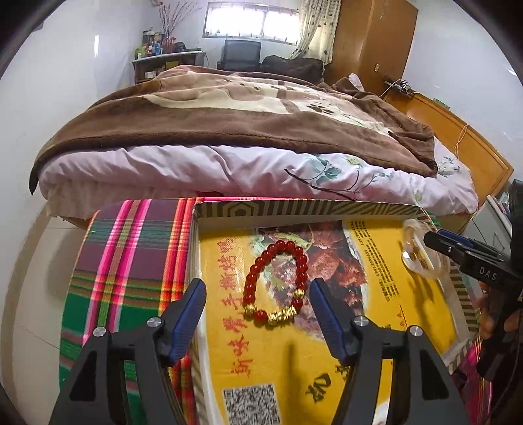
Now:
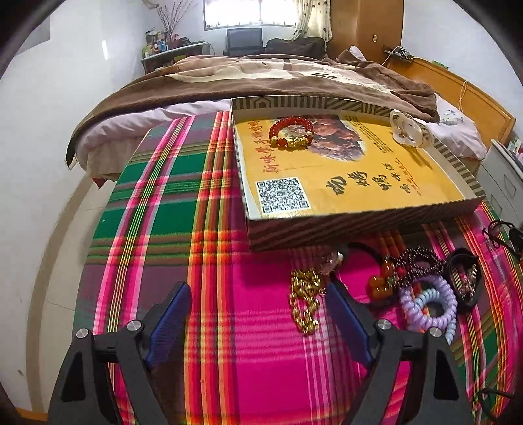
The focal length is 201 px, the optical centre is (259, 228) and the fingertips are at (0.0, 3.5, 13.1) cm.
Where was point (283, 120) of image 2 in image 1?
[268, 252]
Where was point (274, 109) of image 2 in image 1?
[256, 218]
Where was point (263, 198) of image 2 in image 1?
[230, 414]
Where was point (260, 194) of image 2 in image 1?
[227, 407]
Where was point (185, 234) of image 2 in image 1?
out of view
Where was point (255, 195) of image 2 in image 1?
[221, 409]
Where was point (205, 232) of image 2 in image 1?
out of view
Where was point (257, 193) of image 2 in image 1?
[224, 406]
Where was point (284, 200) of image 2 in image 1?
[254, 417]
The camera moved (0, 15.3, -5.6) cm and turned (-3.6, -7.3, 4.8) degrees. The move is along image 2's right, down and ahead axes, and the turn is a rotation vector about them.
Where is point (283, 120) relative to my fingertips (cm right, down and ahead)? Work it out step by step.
Same point in image 1: (268, 252)
Lens distortion: too large to triangulate
Estimated depth ≈ 24.1 cm
Right of the camera ≈ 3.3 cm
Down from the camera ≈ -14.5 cm
From the fingertips = (right, down, depth) − fingertips = (3.3, -14.5, 24.1) − (0.0, 3.5, 13.1) = (3.3, -18.0, 11.0) cm
Would closing now pinch that exact spot? no
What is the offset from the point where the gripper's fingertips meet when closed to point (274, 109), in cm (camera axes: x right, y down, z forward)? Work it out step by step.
Same point in image 1: (256, 218)
Lens distortion: too large to triangulate
Estimated depth ≈ 26.0 cm
Right of the camera ≈ 2.2 cm
Down from the camera ≈ -17.7 cm
From the fingertips = (right, down, depth) − fingertips = (2.2, -17.7, 26.0) − (0.0, 3.5, 13.1) = (2.2, -21.2, 12.9) cm
Would closing now pinch that exact spot? no
